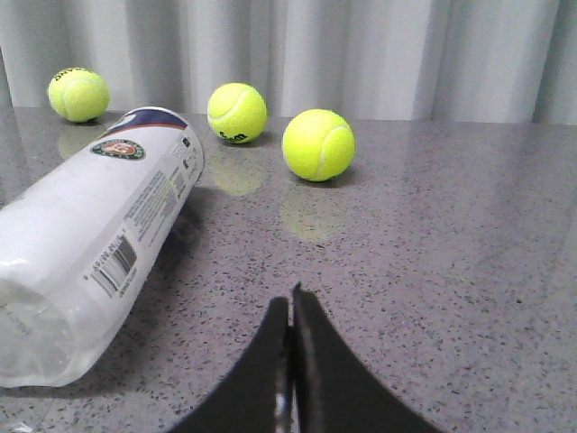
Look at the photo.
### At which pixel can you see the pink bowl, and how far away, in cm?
I can't tell, because I don't see any pink bowl.

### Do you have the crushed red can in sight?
no

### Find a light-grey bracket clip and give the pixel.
I can't find the light-grey bracket clip in this picture.

